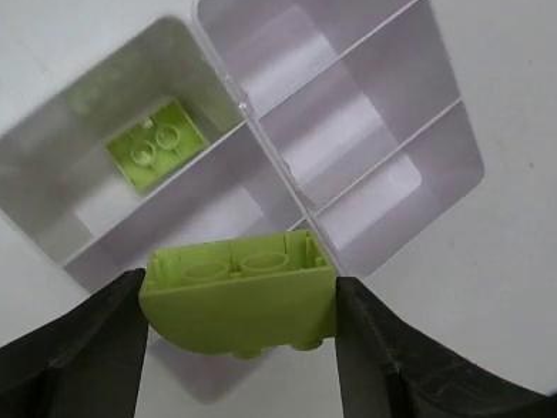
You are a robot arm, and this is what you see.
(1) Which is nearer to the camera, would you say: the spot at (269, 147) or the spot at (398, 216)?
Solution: spot at (269, 147)
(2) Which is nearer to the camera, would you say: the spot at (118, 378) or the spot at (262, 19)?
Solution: spot at (118, 378)
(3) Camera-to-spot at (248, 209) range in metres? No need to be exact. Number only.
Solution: 0.34
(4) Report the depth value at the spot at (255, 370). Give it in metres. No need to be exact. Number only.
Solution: 0.34
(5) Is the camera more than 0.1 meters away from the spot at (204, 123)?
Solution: yes
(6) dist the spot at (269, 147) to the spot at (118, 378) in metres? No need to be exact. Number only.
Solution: 0.14
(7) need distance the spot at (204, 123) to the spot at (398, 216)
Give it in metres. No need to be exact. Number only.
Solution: 0.13
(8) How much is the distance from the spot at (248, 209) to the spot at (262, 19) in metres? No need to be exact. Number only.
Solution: 0.11
